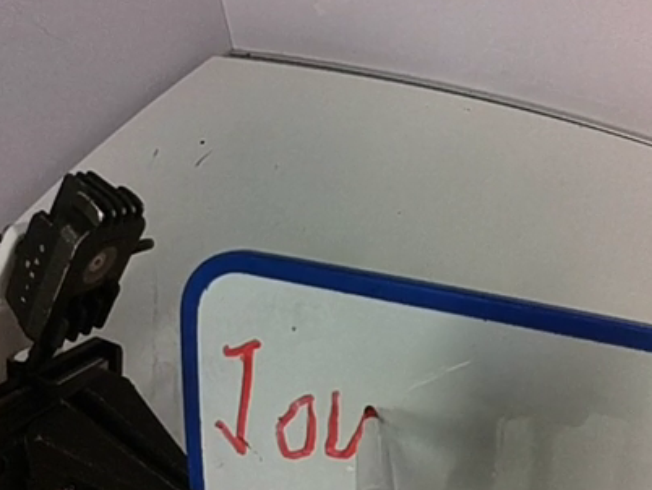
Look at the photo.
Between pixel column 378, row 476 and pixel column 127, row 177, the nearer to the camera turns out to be pixel column 378, row 476.
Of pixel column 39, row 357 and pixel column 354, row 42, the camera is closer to pixel column 39, row 357.
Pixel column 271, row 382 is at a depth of 0.145 meters.
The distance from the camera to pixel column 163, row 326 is 0.401 meters.
